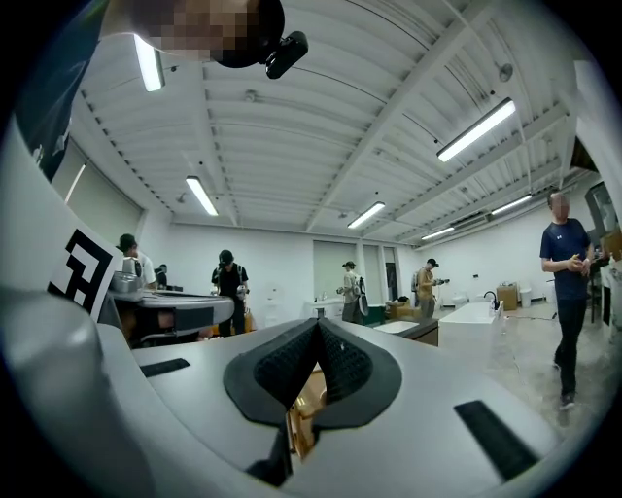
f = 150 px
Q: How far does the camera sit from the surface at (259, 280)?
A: 11.3 feet
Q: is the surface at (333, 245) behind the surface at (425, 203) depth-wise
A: yes
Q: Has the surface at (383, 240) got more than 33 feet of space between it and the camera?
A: no
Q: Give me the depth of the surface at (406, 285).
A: 15.4 feet
